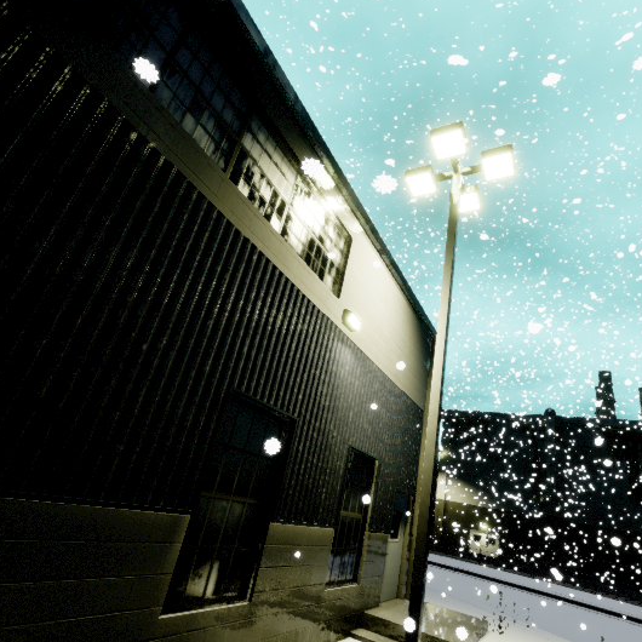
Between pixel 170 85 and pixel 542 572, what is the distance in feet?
134

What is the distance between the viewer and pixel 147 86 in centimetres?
450

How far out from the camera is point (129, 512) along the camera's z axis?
3.80 meters

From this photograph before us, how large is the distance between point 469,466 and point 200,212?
157 feet

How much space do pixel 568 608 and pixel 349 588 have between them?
16.3m

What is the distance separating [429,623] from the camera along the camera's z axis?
7.72m

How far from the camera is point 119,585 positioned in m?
3.67

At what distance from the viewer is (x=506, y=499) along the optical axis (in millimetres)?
40773

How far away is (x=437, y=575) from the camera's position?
19.0 metres

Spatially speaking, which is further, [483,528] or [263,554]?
[483,528]

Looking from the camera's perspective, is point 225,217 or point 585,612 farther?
point 585,612

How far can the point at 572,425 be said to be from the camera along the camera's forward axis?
40950 mm

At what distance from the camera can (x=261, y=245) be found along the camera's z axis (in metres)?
5.70

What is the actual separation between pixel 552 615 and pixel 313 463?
14859mm

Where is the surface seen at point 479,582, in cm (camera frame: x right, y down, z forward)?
(856, 1411, 1972)

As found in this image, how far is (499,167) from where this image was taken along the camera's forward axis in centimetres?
869

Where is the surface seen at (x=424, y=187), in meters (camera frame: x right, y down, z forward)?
(2.60, -3.31, 9.68)

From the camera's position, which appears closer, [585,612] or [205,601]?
[205,601]

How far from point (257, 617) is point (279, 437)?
239cm

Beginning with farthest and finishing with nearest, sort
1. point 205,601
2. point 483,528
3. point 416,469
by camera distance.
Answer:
point 483,528, point 416,469, point 205,601

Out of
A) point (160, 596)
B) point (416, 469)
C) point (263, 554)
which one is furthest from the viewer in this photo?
point (416, 469)

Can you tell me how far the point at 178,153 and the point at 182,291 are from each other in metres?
1.56

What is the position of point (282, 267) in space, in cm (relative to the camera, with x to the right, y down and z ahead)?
(-57, -82, 611)
